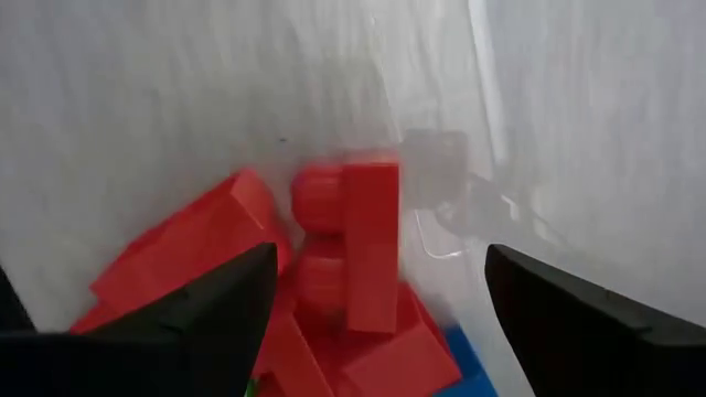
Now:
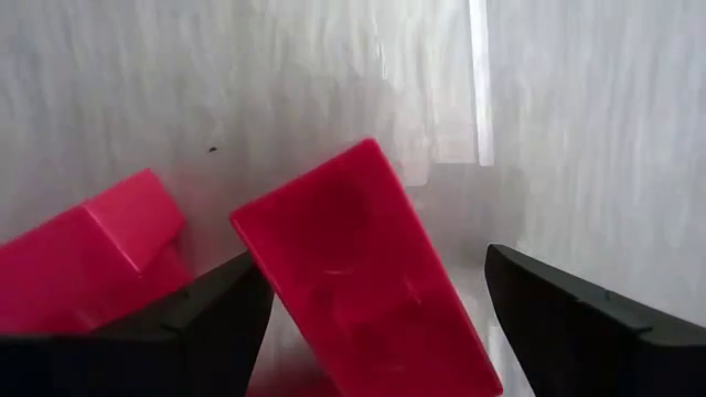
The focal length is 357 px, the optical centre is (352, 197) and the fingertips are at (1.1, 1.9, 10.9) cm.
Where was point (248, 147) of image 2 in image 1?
[308, 136]
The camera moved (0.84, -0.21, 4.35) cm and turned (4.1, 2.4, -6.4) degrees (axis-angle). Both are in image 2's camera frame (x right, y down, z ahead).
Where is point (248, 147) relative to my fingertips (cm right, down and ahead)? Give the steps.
Match in image 1: (308, 136)
Lens distortion: small
Corrected for the turn = (308, 136) rotated by (-4.1, -2.4, 6.4) degrees = (299, 156)
Disparity in x = 299 - 248 = 51 px
Pixels from centre = 299 - 352 = -53 px
Depth = (focal length * move right - pixels from centre * move ahead) / disparity = (357 * 0.84 - (-53) * 4.35) / 51 = (299.88 - (-230.55)) / 51 = 530.43 / 51 = 10.4 cm
Right of the camera = (x - centre x) * depth / focal length = (248 - 352) * 10.4 / 357 = -3.0 cm
Down from the camera = (y - centre y) * depth / focal length = (147 - 197) * 10.4 / 357 = -1.5 cm
From the fingertips = (right, down, depth) - fingertips = (-3.0, -1.5, 10.4) - (1.1, 1.9, 10.9) = (-4.1, -3.4, -0.5) cm
Between the fingers? no
